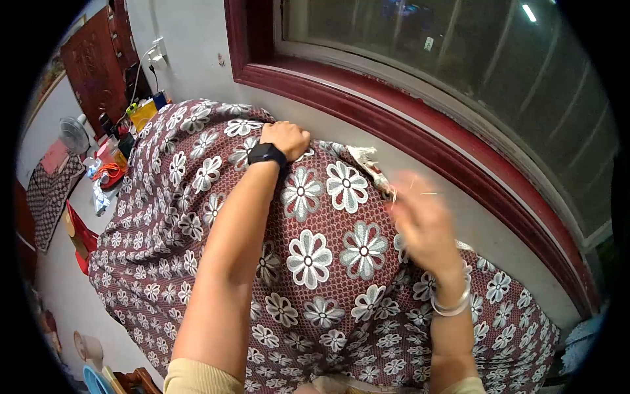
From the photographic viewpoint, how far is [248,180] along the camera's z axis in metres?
0.265

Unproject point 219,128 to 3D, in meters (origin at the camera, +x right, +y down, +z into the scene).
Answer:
(-0.231, -0.171, 0.394)

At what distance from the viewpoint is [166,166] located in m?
0.421

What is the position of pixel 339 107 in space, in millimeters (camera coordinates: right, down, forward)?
(32, -164, 315)

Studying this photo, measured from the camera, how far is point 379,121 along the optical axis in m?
0.293

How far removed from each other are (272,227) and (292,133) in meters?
0.177

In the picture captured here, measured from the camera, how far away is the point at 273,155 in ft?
1.023

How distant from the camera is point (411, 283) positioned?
354 millimetres

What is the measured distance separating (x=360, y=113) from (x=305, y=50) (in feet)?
0.715

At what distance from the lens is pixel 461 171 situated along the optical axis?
0.259 meters

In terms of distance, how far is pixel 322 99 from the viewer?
0.324 metres

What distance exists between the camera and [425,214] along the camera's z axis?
212mm

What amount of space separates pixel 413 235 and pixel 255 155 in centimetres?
25.9

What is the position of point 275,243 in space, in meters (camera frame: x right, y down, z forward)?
(-0.074, 0.065, 0.321)

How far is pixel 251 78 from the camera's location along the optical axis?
14.55 inches

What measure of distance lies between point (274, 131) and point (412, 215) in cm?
28.9
